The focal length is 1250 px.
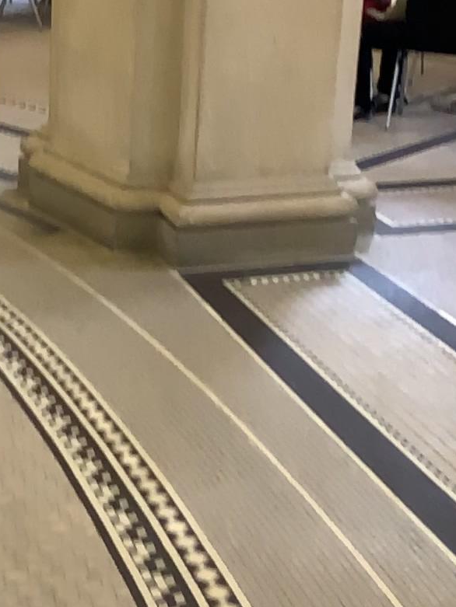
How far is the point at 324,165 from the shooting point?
4.55m

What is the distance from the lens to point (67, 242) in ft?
15.2

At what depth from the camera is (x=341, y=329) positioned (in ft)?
13.2

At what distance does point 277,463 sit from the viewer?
3.18m

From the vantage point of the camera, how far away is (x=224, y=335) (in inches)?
155

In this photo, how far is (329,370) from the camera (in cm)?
373

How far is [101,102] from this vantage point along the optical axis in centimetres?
461

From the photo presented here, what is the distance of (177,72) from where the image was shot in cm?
442
